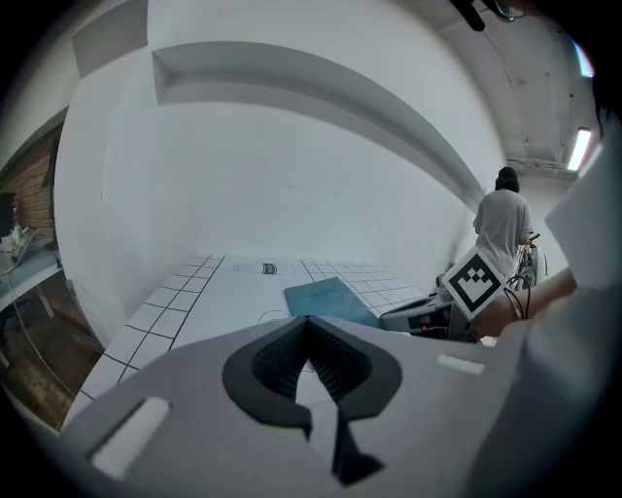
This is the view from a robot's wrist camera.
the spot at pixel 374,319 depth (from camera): 25.2 centimetres
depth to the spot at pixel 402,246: 77.0 centimetres
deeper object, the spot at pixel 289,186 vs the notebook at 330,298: The spot at pixel 289,186
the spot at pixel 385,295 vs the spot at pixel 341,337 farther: The spot at pixel 385,295
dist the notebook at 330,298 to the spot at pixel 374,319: 10.7 centimetres
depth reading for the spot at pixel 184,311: 21.7 centimetres
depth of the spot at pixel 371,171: 57.8 centimetres
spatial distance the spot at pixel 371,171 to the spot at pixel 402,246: 46.7 centimetres
